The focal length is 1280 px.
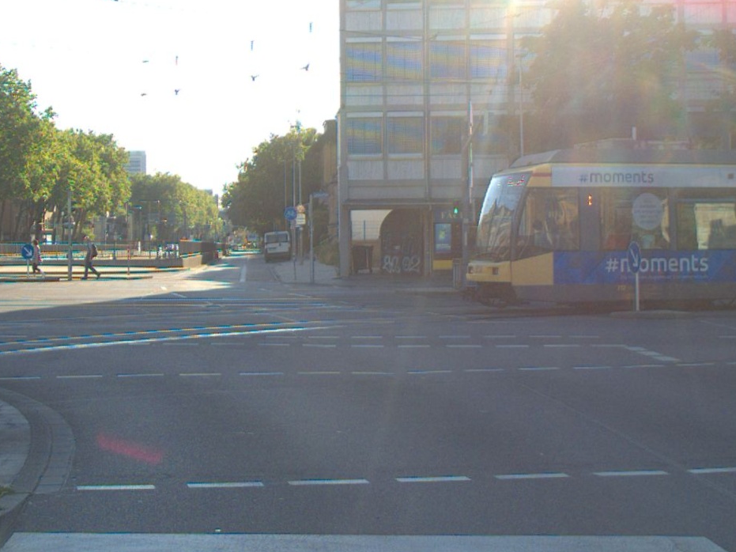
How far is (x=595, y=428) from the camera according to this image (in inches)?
433

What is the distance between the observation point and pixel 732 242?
91.7ft

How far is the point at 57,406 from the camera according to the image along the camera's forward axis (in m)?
11.9

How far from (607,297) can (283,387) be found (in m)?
14.5

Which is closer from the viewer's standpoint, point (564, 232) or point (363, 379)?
point (363, 379)

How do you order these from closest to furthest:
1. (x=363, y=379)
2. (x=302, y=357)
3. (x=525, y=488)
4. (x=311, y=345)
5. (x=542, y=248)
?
(x=525, y=488) → (x=363, y=379) → (x=302, y=357) → (x=311, y=345) → (x=542, y=248)

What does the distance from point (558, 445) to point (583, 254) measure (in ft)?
55.8

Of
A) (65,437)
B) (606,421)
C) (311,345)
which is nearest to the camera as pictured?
(65,437)

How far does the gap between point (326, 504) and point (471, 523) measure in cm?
91

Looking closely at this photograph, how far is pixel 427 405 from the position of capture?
12.2 meters

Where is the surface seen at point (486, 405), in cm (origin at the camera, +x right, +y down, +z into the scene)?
(111, 116, 1220)

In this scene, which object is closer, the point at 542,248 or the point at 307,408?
the point at 307,408

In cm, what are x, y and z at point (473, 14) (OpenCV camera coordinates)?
(455, -1073, 5525)

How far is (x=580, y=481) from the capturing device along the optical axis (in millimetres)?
8399

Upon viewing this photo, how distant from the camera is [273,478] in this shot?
8.35 m

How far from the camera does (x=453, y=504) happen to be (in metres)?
7.58

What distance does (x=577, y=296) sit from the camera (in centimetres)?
2655

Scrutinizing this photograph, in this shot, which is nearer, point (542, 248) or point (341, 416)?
point (341, 416)

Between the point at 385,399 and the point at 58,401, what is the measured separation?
10.3 feet

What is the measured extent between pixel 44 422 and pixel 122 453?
1730 mm

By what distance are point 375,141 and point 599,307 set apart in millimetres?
28882

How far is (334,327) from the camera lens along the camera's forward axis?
22431 millimetres

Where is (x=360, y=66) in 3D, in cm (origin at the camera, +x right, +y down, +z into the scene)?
(-32, -865, 5519)
